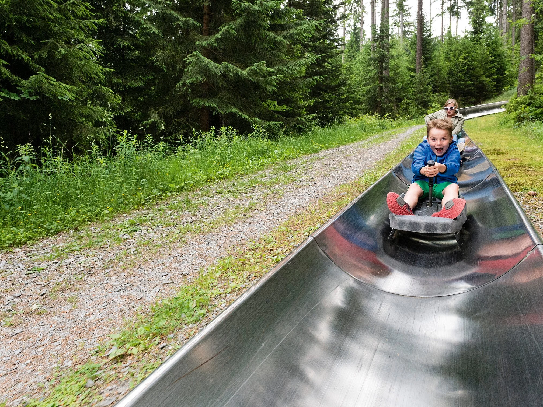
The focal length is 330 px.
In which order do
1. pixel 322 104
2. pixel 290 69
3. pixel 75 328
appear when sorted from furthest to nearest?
pixel 322 104, pixel 290 69, pixel 75 328

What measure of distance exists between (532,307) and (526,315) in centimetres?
5

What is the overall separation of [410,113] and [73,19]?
2219 cm

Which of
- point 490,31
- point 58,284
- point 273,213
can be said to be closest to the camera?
point 58,284

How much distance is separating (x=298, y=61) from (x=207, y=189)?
199 inches

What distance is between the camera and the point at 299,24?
30.6ft

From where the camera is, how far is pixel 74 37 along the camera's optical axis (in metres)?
5.79

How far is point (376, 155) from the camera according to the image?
9005mm

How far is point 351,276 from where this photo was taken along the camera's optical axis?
7.51 feet

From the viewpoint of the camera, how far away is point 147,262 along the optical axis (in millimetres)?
3304

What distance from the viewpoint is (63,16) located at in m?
5.36

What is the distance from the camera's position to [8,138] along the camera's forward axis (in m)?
5.78

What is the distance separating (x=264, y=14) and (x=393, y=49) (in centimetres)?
2142

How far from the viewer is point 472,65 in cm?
2440

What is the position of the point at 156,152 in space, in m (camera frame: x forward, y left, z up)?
(6.85, 2.31, 1.03)

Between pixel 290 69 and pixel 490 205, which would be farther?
pixel 290 69

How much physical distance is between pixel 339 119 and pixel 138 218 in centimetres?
1273

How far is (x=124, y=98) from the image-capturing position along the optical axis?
8754mm

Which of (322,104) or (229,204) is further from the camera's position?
(322,104)

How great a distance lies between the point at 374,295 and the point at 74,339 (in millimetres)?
1996

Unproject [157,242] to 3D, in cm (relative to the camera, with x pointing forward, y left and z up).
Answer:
(379, 126, -43)

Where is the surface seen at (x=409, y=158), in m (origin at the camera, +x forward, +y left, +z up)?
(5.19, -2.20, 0.71)

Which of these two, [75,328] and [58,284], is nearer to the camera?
[75,328]
